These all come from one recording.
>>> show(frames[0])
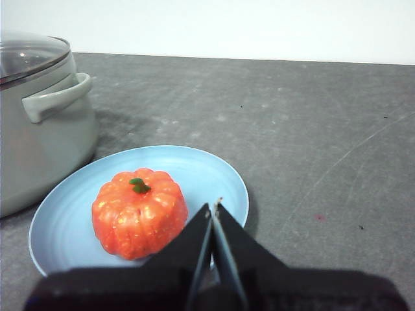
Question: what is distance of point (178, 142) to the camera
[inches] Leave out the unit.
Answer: 16.5

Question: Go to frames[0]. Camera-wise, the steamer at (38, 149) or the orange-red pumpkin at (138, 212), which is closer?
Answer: orange-red pumpkin

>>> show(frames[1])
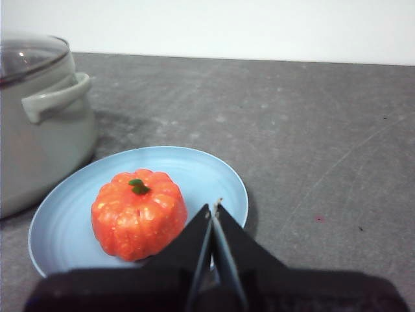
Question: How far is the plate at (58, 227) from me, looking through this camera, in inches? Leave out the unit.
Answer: 10.9

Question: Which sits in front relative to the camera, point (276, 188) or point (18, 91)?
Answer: point (18, 91)

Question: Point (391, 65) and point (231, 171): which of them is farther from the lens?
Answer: point (391, 65)

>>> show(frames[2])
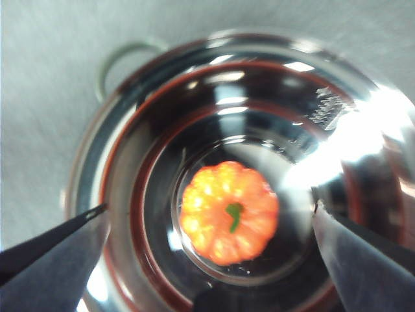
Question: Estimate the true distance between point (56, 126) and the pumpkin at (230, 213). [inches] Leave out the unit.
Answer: 10.0

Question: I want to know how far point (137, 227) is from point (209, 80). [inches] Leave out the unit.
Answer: 4.9

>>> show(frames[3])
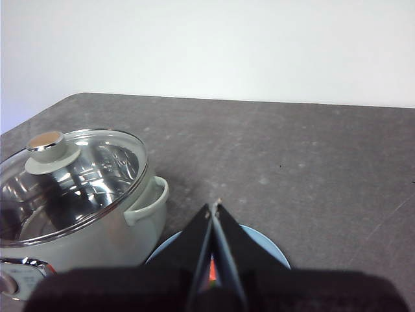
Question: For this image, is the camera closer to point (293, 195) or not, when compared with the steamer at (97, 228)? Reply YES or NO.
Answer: NO

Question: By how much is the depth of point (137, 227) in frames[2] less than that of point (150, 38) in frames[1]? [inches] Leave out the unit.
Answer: 22.3

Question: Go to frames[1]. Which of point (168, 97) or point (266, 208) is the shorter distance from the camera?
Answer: point (266, 208)

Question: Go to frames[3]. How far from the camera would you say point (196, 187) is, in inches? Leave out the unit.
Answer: 21.9

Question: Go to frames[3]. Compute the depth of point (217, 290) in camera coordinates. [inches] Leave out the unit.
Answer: 4.2

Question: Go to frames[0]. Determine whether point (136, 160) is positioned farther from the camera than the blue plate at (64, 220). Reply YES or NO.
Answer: YES

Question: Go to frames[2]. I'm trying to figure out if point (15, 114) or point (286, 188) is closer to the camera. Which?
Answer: point (286, 188)

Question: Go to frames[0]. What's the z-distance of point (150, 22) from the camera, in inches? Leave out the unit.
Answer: 30.3

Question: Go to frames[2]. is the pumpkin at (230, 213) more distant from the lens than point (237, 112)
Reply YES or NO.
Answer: NO

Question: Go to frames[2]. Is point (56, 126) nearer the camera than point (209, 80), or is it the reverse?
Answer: point (209, 80)

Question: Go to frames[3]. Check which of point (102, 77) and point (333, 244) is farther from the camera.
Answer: point (102, 77)

